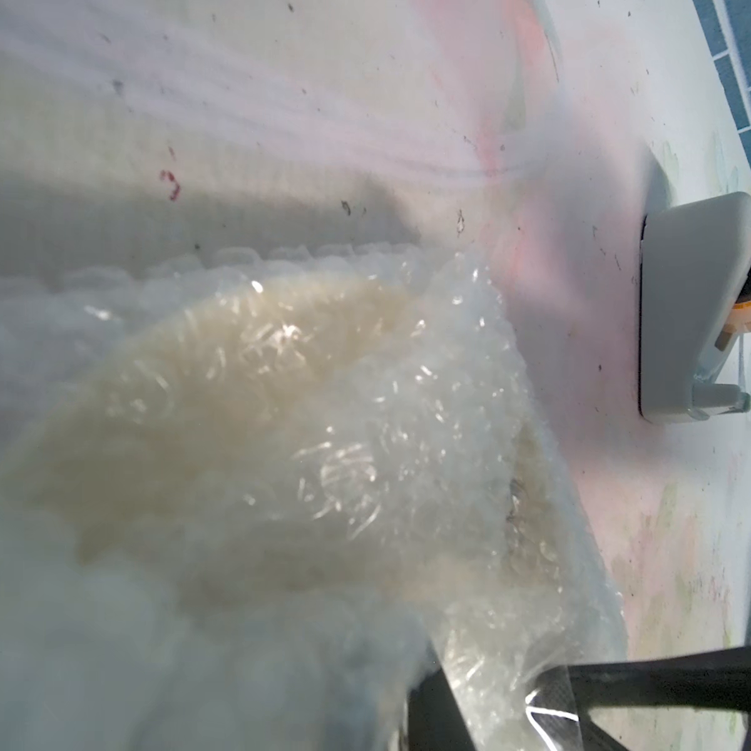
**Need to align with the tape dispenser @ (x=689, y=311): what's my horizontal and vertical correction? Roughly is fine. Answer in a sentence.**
Along its own axes, the gripper should go toward the tape dispenser @ (x=689, y=311) by 6 in to the right and 1 in up.

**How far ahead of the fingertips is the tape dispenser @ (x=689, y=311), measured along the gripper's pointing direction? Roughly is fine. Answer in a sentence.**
In the pointing direction, the distance still to close between the jaws and the tape dispenser @ (x=689, y=311) is 6 in.

